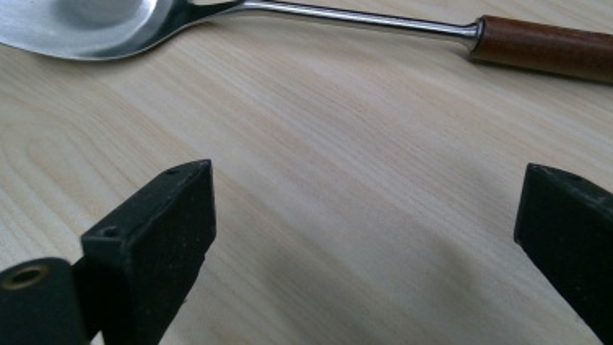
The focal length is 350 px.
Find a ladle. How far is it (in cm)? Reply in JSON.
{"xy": [90, 7], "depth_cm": 17.2}
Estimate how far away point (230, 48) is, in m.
0.160
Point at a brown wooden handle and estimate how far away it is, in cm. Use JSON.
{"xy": [597, 56], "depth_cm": 13.9}
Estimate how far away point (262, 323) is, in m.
0.108
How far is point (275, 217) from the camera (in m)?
0.124
